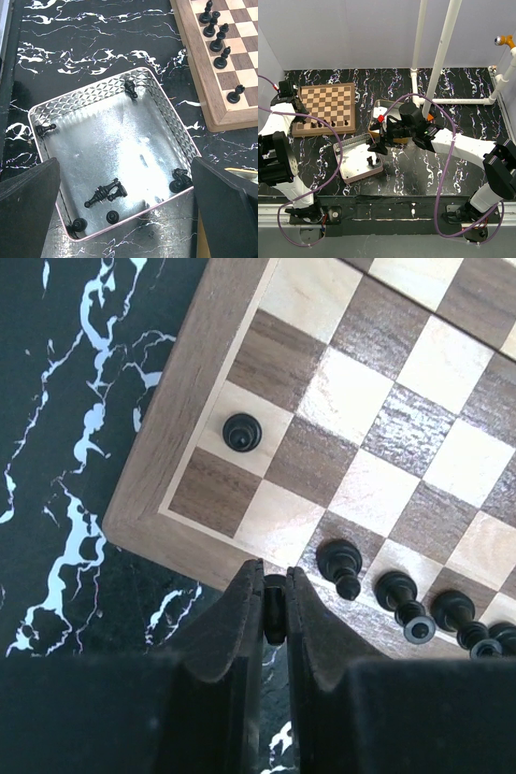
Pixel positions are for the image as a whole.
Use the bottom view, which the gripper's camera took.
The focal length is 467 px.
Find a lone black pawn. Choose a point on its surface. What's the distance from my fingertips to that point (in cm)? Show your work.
Where the fingertips would meet: pixel (274, 576), depth ≈ 14.9 cm
Lone black pawn: pixel (241, 430), depth ≈ 17.9 cm
Forward = object depth - fingertip depth = 17.9 - 14.9 = 3.0 cm
Right of the fingertips ≈ -1.3 cm
Down from the fingertips ≈ -5.2 cm
Straight-line distance = √(forward² + right² + down²) = √(3.0² + (-1.3)² + (-5.2)²) = 6.1 cm
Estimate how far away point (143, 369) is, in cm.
20.6
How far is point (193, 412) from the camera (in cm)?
18.7
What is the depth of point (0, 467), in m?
0.21
